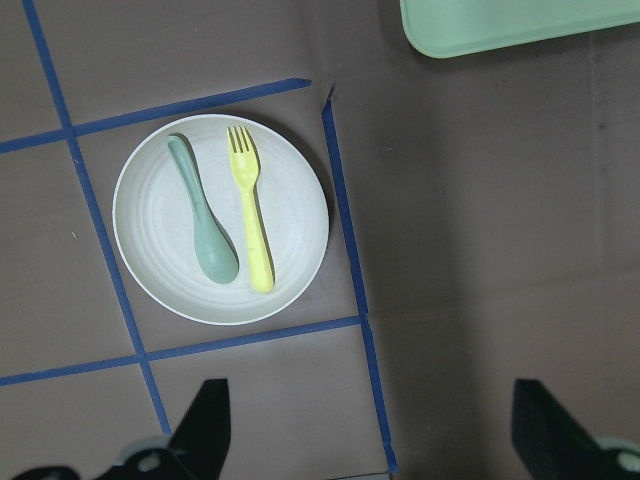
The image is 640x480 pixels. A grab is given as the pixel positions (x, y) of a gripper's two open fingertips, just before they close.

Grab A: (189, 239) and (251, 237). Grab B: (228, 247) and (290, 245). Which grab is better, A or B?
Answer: B

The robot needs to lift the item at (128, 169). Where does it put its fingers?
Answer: [[237, 226], [267, 215]]

